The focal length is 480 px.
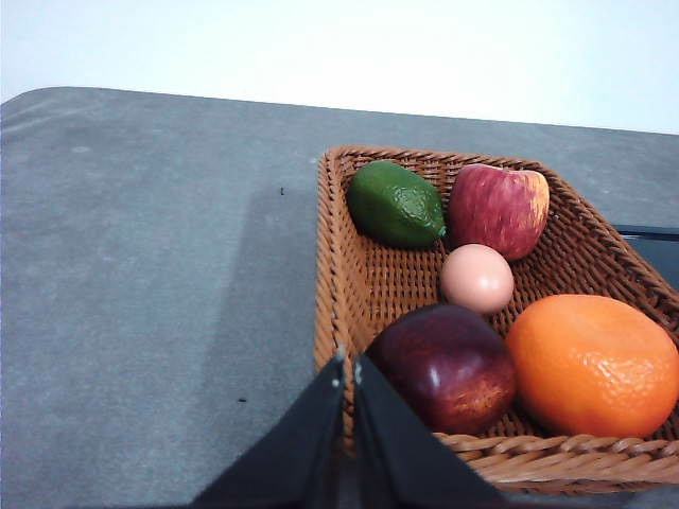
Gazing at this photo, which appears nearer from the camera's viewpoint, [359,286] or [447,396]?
[447,396]

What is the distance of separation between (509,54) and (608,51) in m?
0.14

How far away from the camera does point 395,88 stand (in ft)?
2.29

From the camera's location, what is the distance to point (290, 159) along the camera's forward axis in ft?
1.75

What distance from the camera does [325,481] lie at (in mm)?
86

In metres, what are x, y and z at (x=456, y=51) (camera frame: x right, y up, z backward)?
(0.143, 0.281, -0.672)

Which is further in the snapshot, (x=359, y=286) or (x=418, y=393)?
(x=359, y=286)

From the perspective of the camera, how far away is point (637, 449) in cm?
17.6

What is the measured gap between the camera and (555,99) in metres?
0.72

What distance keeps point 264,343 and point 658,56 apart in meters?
0.72

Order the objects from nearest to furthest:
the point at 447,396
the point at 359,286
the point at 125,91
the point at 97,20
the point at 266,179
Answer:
the point at 447,396, the point at 359,286, the point at 266,179, the point at 97,20, the point at 125,91

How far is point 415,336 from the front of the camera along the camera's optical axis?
21.0 centimetres

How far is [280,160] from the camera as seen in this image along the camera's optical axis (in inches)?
20.85

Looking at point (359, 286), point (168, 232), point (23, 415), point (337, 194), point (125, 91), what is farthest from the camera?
point (125, 91)

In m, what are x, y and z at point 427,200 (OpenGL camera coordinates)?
(0.054, 0.039, -0.352)

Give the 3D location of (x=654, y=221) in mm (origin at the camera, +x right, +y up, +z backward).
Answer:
(305, 33, -492)

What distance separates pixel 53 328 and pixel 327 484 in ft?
0.85

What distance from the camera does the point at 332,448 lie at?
0.307 ft

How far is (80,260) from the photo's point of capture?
0.34 m

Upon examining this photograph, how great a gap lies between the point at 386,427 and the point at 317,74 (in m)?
0.66

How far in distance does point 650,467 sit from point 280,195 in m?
0.36

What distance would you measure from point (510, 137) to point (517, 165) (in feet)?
0.94

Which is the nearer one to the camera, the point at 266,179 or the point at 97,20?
the point at 266,179
